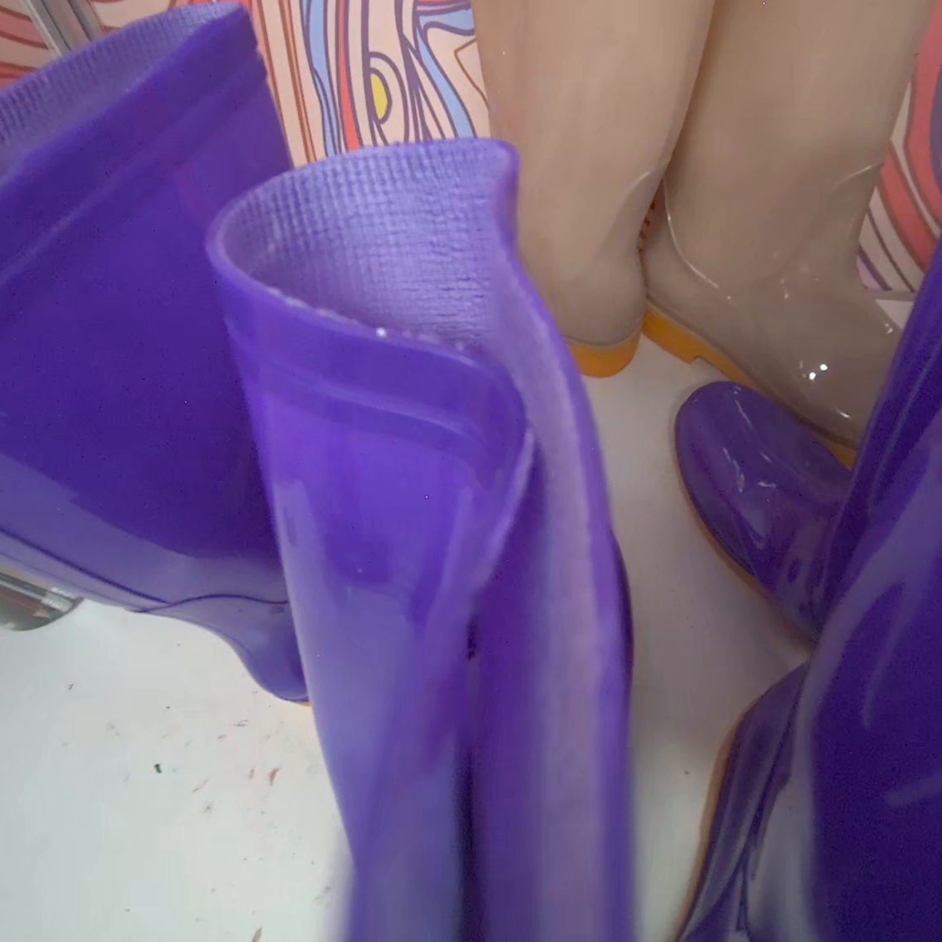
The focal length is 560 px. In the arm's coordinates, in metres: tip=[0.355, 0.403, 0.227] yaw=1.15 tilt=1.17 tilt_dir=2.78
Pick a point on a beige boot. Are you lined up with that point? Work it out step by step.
Beige boot: at (763, 303)
Going straight down, the gripper lands at: (537, 885)
Gap right in the image ≈ 0.162 m
Gap up in the image ≈ 0.271 m
Image right, in the arm's axes = (cos(yaw), sin(yaw)) = (cos(1.15), sin(1.15)) = (0.408, 0.913)
Image up, in the arm's axes = (-sin(yaw), cos(yaw)) = (-0.913, 0.408)
Move = gap right * image right + gap up * image up = 0.162 * (0.408, 0.913) + 0.271 * (-0.913, 0.408) = (-0.181, 0.258) m
New position = tip + move = (0.355, 0.403) + (-0.181, 0.258) = (0.174, 0.661) m
Length of the move = sqrt((-0.181)^2 + 0.258^2) = 0.315 m
Lined up (within 0.02 m)? 0.315 >= 0.02, so no
